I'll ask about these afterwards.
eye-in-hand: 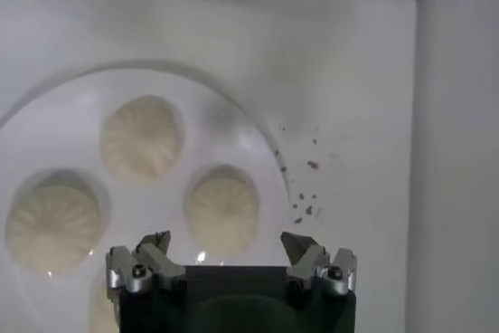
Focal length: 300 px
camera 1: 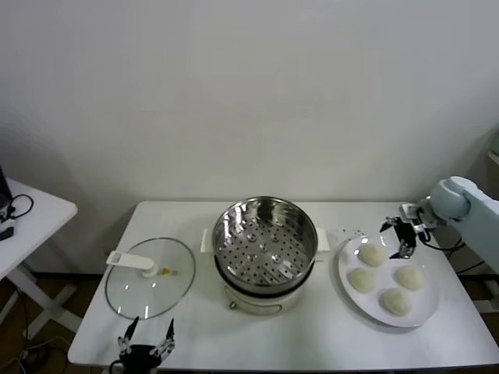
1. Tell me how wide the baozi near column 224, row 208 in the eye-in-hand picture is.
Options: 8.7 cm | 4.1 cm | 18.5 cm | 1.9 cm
8.7 cm
